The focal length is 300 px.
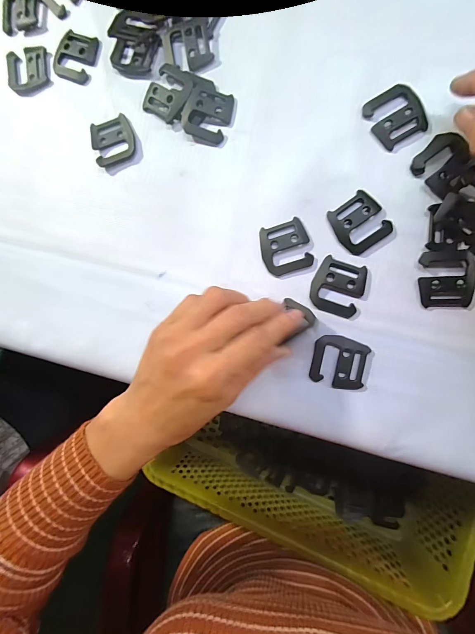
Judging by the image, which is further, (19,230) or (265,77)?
(19,230)

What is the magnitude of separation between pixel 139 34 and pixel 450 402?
37.0cm

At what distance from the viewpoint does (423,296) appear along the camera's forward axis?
8.44 inches

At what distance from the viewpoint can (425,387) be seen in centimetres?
21.6

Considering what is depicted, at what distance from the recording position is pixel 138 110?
0.252m

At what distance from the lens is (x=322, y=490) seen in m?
0.391

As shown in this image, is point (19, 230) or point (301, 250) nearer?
point (301, 250)

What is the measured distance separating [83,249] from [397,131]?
0.870ft

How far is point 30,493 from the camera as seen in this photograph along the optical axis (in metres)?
0.210

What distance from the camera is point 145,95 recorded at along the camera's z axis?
249 millimetres

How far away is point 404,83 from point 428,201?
88 millimetres

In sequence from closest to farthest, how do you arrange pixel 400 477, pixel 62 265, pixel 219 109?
1. pixel 219 109
2. pixel 62 265
3. pixel 400 477

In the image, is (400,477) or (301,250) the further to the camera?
(400,477)

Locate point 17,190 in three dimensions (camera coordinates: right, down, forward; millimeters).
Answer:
(-200, -115, 275)

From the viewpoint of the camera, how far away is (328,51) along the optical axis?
226 mm

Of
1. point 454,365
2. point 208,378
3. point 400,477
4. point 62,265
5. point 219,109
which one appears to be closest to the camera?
point 208,378

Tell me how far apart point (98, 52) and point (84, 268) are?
7.24 inches

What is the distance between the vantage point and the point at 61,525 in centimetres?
20.8

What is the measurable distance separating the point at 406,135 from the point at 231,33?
16.0 cm

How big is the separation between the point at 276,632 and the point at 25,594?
0.587ft

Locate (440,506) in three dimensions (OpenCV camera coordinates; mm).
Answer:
(229, 214, 342)

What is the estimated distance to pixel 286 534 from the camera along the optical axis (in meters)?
0.328

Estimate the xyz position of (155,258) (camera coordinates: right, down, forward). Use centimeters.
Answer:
(-6.8, -4.8, 25.1)
